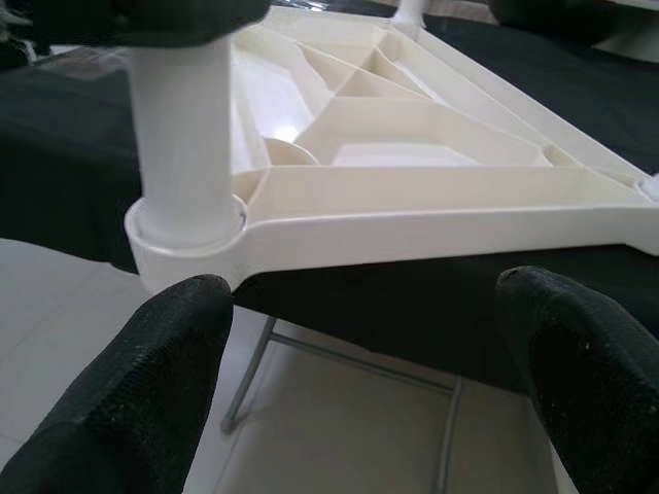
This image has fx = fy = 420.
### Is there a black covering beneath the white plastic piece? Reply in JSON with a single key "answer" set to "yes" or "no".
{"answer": "yes"}

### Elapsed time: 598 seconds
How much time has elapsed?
The elapsed time is 598 seconds.

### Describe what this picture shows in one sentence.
A cream-white plastic frame with ribs and round corner sockets, one holding a white post, rests on a black-covered surface above a pale tiled floor, with dark gripper fingers in the foreground.

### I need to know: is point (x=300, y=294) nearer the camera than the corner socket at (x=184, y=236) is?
no

